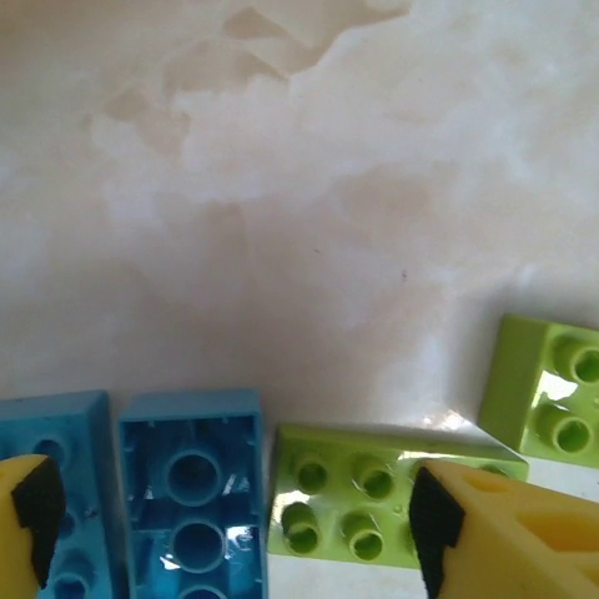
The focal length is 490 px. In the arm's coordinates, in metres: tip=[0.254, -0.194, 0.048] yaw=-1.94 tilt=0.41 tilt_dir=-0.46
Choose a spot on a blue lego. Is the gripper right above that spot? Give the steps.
Blue lego: at (191, 456)
Going straight down, the gripper lands at: (232, 450)
Error right in the picture ≈ -0.010 m
Error up in the picture ≈ -0.003 m
Picture right, in the arm's axes = (cos(yaw), sin(yaw)) = (cos(-1.94), sin(-1.94)) = (-0.361, -0.933)
Picture up, in the arm's axes = (-sin(yaw), cos(yaw)) = (0.933, -0.361)
Move = error right × picture right + error up × picture up = -0.010 × (-0.361, -0.933) + (-0.003) × (0.933, -0.361) = (0.001, 0.010) m
New position = tip + move = (0.254, -0.194) + (0.001, 0.010) = (0.255, -0.184) m
Distance to move = √(0.001² + 0.010²) = 0.010 m
Lined up (within 0.02 m)? 0.010 < 0.02, so yes
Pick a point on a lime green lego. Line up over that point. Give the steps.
Lime green lego: at (343, 481)
Going straight down, the gripper lands at: (232, 450)
Error right in the picture ≈ 0.028 m
Error up in the picture ≈ -0.012 m
Picture right, in the arm's axes = (cos(yaw), sin(yaw)) = (cos(-1.94), sin(-1.94)) = (-0.361, -0.933)
Picture up, in the arm's axes = (-sin(yaw), cos(yaw)) = (0.933, -0.361)
Move = error right × picture right + error up × picture up = 0.028 × (-0.361, -0.933) + (-0.012) × (0.933, -0.361) = (-0.021, -0.022) m
New position = tip + move = (0.254, -0.194) + (-0.021, -0.022) = (0.233, -0.216) m
Distance to move = √((-0.021)² + (-0.022)²) = 0.030 m
Lined up to begin with (within 0.02 m)? 0.030 ≥ 0.02, so no
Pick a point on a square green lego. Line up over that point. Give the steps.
Square green lego: at (562, 387)
Going straight down, the gripper lands at: (232, 450)
Error right in the picture ≈ 0.076 m
Error up in the picture ≈ 0.015 m
Picture right, in the arm's axes = (cos(yaw), sin(yaw)) = (cos(-1.94), sin(-1.94)) = (-0.361, -0.933)
Picture up, in the arm's axes = (-sin(yaw), cos(yaw)) = (0.933, -0.361)
Move = error right × picture right + error up × picture up = 0.076 × (-0.361, -0.933) + 0.015 × (0.933, -0.361) = (-0.013, -0.076) m
New position = tip + move = (0.254, -0.194) + (-0.013, -0.076) = (0.241, -0.270) m
Distance to move = √((-0.013)² + (-0.076)²) = 0.077 m
Lined up to begin with (within 0.02 m)? 0.077 ≥ 0.02, so no
